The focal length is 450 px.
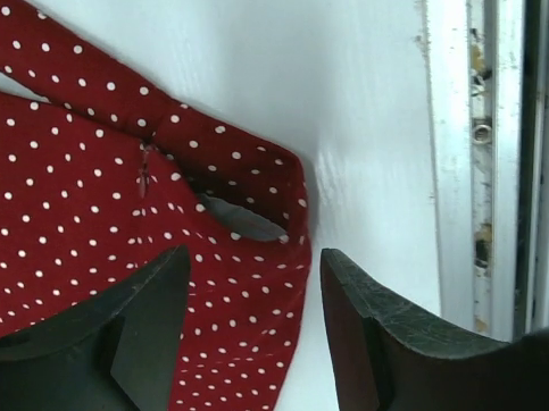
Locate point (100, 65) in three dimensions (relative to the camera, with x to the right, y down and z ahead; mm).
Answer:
(-66, -53, 167)

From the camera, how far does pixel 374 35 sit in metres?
0.15

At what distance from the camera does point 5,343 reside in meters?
0.07

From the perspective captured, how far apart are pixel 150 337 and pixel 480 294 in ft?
0.53

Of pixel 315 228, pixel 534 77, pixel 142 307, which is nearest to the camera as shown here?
pixel 142 307

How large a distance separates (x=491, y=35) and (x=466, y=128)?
0.03 meters

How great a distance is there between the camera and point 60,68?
0.559ft

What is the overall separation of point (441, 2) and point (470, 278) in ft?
0.39

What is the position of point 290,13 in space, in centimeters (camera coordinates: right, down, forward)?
(0.5, -6.6, 15.2)

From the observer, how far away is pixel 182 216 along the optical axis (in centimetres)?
18.5

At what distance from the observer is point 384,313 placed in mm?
87

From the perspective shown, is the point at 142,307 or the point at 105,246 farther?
the point at 105,246

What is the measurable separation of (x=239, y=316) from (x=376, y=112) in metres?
0.11

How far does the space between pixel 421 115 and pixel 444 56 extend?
2.1 cm

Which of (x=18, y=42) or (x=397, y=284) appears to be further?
(x=397, y=284)

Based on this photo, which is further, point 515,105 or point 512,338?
point 512,338

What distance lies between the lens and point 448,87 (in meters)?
0.16

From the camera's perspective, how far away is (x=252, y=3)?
152mm

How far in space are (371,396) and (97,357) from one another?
0.146ft

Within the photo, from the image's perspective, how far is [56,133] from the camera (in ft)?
0.60

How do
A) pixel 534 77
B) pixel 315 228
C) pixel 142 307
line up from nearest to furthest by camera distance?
pixel 142 307 < pixel 534 77 < pixel 315 228

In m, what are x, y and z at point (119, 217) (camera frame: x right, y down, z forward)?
(-0.069, 0.005, 0.198)

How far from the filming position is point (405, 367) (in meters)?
0.05
